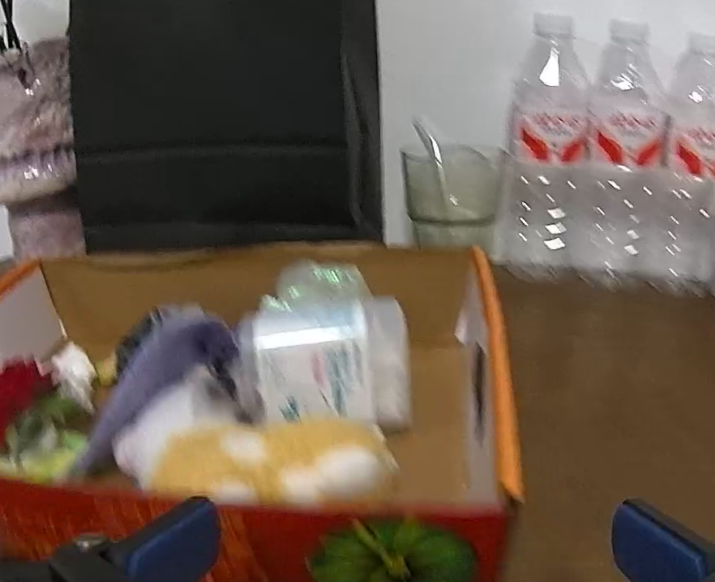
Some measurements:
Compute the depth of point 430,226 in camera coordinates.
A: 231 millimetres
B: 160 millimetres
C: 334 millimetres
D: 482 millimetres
D

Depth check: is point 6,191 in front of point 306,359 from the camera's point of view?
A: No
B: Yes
A

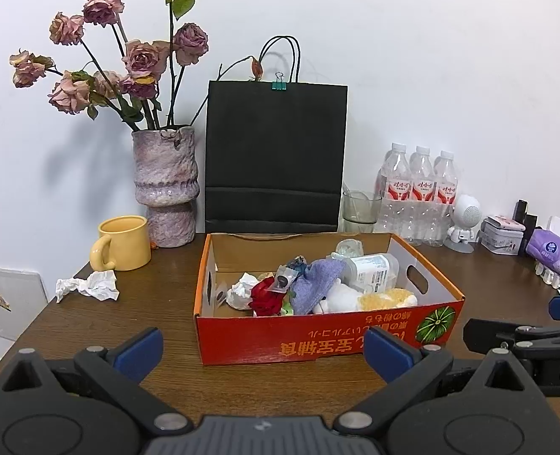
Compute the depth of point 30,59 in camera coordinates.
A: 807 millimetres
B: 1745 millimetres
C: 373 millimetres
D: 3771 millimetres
C

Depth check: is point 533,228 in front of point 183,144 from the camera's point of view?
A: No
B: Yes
A

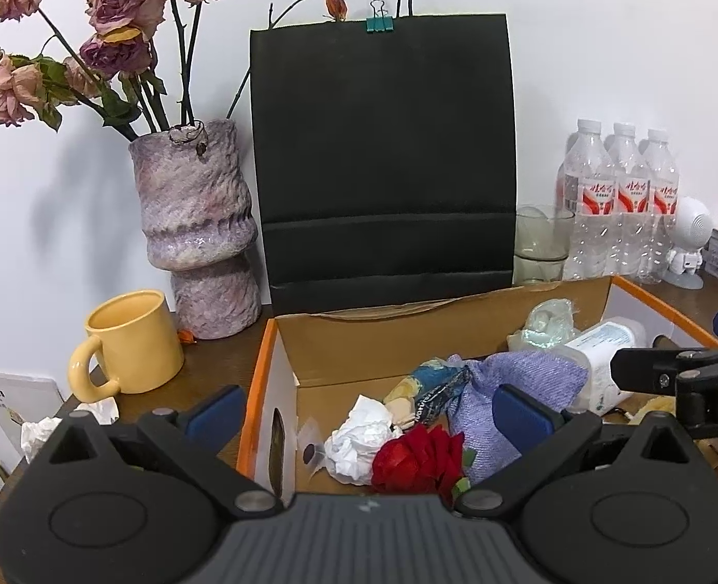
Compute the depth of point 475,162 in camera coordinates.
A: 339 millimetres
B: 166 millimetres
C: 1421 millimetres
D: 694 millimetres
A

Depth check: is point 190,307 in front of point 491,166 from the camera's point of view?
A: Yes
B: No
B

